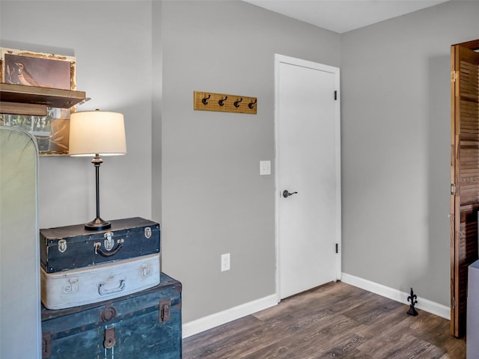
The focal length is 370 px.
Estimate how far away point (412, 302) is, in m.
2.871
